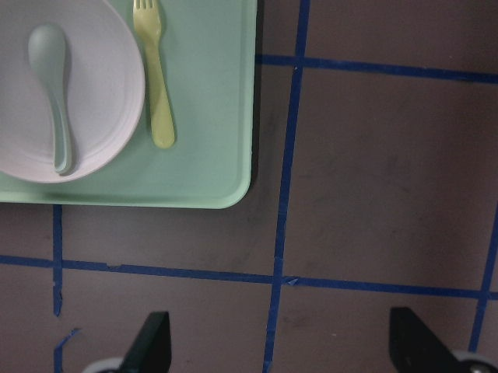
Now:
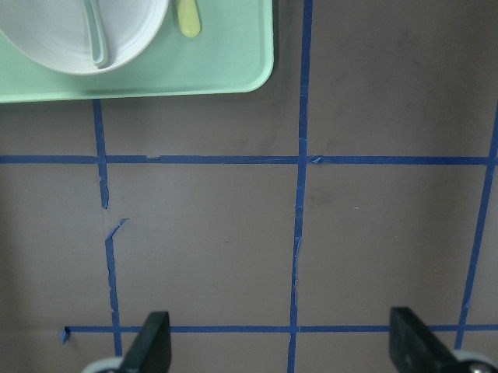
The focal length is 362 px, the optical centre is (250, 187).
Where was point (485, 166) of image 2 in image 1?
[476, 300]
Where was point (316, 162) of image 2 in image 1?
[292, 284]
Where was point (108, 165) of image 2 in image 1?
[64, 270]
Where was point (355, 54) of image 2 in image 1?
[340, 175]
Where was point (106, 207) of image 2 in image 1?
[57, 314]
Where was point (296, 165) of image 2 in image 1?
[269, 285]
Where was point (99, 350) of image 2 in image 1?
out of view
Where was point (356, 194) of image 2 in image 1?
[334, 321]
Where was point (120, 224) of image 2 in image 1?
[71, 333]
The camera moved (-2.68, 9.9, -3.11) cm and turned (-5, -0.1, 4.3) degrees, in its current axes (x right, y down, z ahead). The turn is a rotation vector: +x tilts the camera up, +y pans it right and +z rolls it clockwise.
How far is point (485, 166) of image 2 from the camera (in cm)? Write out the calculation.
Match in image 1: (476, 300)
Lens distortion: small
Corrected for the turn = (476, 300) rotated by (5, 0.1, -4.3) degrees = (479, 250)
Parallax in y = 250 - 166 = 84 px
Pixels from centre = 250 - 187 = 63 px
Depth = (focal length · move down - pixels from centre · move ahead) / parallax = (362 · 9.9 - 63 · (-3.11)) / 84 = (3583.8 - (-195.93)) / 84 = 3779.73 / 84 = 45.0 cm
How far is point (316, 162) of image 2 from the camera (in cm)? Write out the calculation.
Match in image 1: (292, 284)
Lens distortion: small
Corrected for the turn = (292, 284) rotated by (5, 0.1, -4.3) degrees = (298, 248)
Parallax in y = 248 - 162 = 86 px
Pixels from centre = 248 - 187 = 61 px
Depth = (focal length · move down - pixels from centre · move ahead) / parallax = (362 · 9.9 - 61 · (-3.11)) / 86 = (3583.8 - (-189.71)) / 86 = 3773.51 / 86 = 43.9 cm
